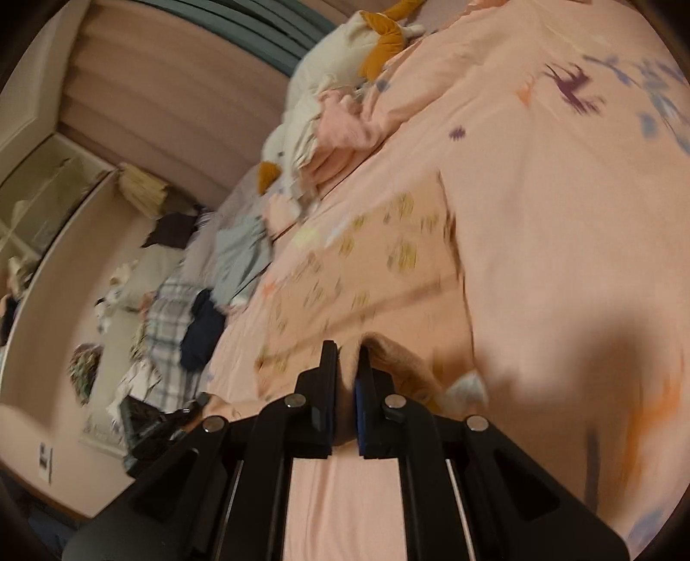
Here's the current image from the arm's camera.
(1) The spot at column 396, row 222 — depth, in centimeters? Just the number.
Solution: 33.2
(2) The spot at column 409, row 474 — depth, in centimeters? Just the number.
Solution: 4.9
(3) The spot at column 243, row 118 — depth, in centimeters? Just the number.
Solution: 114.8
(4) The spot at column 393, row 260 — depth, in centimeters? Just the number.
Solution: 30.7
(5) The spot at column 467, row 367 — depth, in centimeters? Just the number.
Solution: 17.8
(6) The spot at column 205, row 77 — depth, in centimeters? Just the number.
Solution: 90.7
